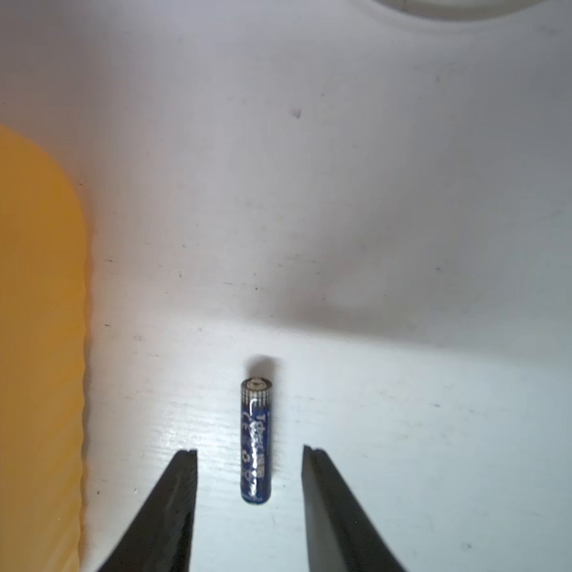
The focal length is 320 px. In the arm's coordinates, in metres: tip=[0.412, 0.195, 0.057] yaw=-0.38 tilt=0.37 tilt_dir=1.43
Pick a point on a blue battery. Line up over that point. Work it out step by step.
Blue battery: at (255, 441)
Going straight down, the gripper lands at: (254, 410)
Offset right in the image ~ 0.000 m
Offset up in the image ~ -0.013 m
Image right, in the arm's axes = (cos(yaw), sin(yaw)) = (cos(-0.38), sin(-0.38)) = (0.929, -0.371)
Image up, in the arm's axes = (-sin(yaw), cos(yaw)) = (0.371, 0.929)
Move = offset right * image right + offset up * image up = 0.000 * (0.929, -0.371) + (-0.013) * (0.371, 0.929) = (-0.005, -0.012) m
Goal = tip + move = (0.412, 0.195) + (-0.005, -0.012) = (0.407, 0.183) m
Distance to move = sqrt((-0.005)**2 + (-0.012)**2) = 0.013 m
Lined up before the move (within 0.02 m)? 0.013 < 0.02, so yes
